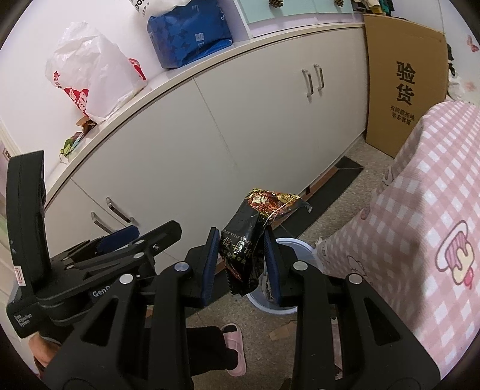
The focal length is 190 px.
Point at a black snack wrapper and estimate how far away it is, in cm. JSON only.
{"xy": [242, 237], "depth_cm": 11.0}
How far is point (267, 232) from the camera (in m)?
0.110
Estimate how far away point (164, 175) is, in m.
0.448
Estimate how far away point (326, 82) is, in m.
0.579
